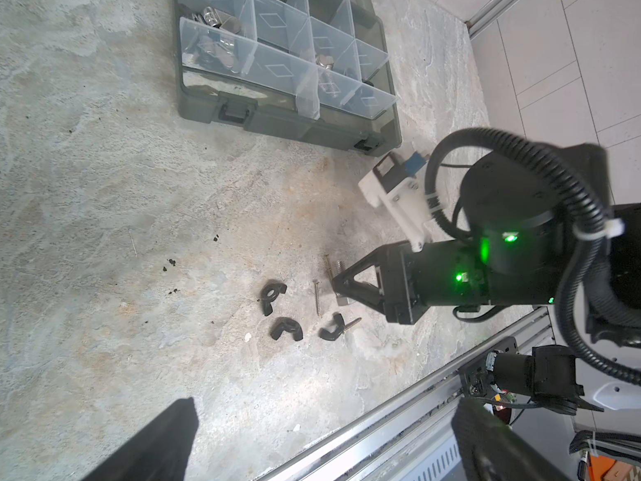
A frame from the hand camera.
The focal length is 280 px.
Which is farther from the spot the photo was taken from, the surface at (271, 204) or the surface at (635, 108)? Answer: The surface at (635, 108)
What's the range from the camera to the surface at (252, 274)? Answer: 30.6 cm
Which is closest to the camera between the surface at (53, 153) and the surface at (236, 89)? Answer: The surface at (53, 153)
